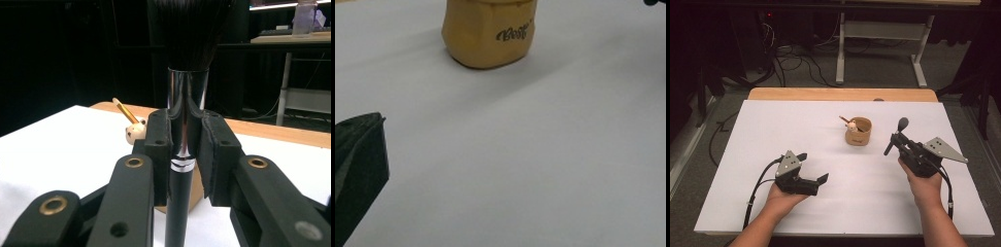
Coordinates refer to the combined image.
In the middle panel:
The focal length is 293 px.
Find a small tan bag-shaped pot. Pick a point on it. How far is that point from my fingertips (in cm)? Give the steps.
Where the fingertips would meet: pixel (525, 129), depth ≈ 11.4 cm
Small tan bag-shaped pot: pixel (488, 12), depth ≈ 22.6 cm
Ahead = object depth - fingertip depth = 22.6 - 11.4 = 11.2 cm
Right of the fingertips ≈ -1.9 cm
Down from the fingertips ≈ -8.3 cm
Distance = √(ahead² + right² + down²) = √(11.2² + (-1.9)² + (-8.3)²) = 14.1 cm
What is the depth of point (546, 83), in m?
0.25
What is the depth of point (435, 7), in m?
0.36
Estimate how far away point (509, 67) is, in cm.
26.7
